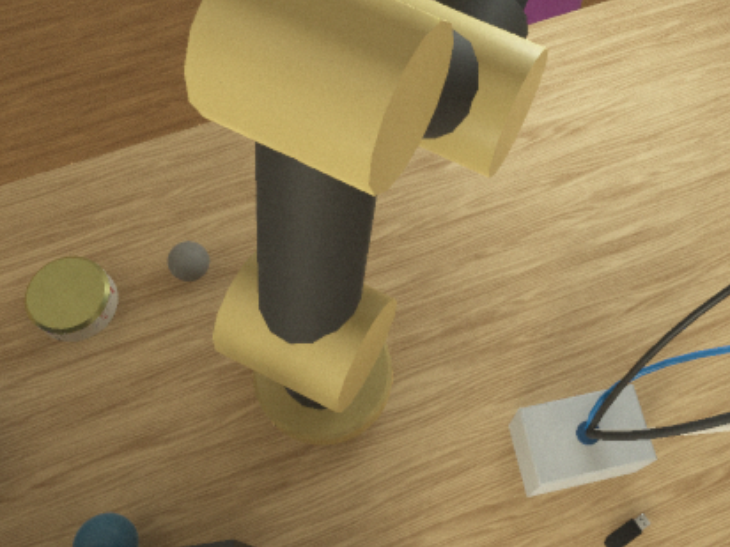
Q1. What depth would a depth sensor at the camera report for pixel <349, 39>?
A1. 417 mm

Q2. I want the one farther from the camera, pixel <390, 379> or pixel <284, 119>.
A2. pixel <390, 379>

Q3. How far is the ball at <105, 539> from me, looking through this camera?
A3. 746 mm

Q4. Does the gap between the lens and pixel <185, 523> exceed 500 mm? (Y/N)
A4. Y

